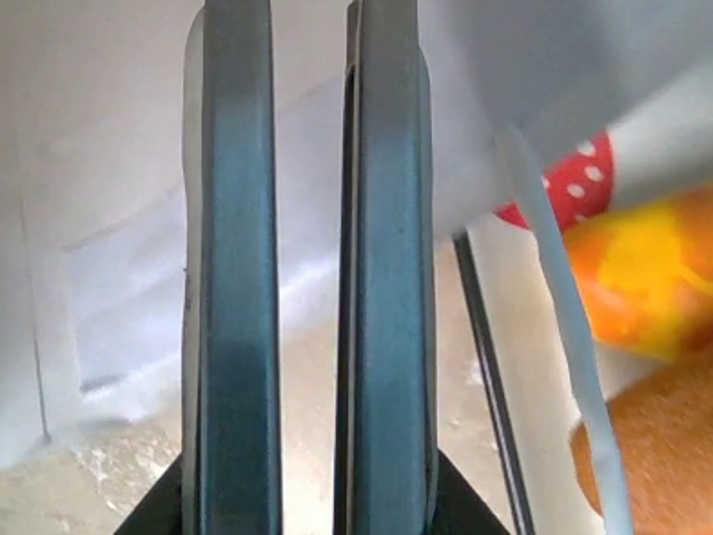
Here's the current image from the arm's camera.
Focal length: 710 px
Which one is closer to the lens, the point at <677, 303> or the point at <621, 365>, in this image? Answer: point at <677, 303>
Which one is closer to the lens, the point at <574, 526> or the point at <253, 147>, in this image? Answer: point at <253, 147>
Which one is closer to the lens, the point at <499, 347> or the point at <695, 202>, in this image? Answer: point at <695, 202>
Depth of the point at <459, 414> from the viewer? Use meters. Answer: 0.247
